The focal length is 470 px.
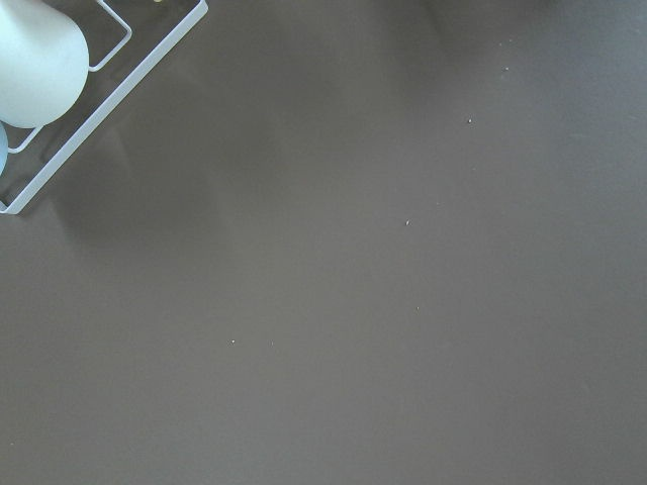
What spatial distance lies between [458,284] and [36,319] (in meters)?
0.332

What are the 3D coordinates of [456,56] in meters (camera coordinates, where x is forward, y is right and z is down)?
(0.360, 0.101, -0.145)

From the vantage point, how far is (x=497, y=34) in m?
0.359

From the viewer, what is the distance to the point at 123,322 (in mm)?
369

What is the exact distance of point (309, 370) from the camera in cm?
36.3

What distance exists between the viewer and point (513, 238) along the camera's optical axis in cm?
35.8

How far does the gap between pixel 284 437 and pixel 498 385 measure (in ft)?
0.554

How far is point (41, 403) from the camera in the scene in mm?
371

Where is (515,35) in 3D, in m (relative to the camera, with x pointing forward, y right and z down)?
(0.359, 0.146, -0.160)

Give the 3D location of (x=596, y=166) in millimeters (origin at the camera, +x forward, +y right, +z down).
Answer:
(356, 207, -60)

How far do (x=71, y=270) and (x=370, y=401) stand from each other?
0.840ft

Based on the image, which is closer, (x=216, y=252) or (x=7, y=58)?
(x=7, y=58)

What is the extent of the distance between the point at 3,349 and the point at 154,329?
0.124 m

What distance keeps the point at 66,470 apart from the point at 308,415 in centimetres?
19.8

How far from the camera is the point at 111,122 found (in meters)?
0.371

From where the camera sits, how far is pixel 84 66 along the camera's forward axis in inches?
11.07

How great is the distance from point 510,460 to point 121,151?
38.4cm

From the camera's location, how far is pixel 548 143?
0.357 meters

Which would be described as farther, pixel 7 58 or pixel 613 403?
pixel 613 403

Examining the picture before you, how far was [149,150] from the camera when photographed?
369 mm
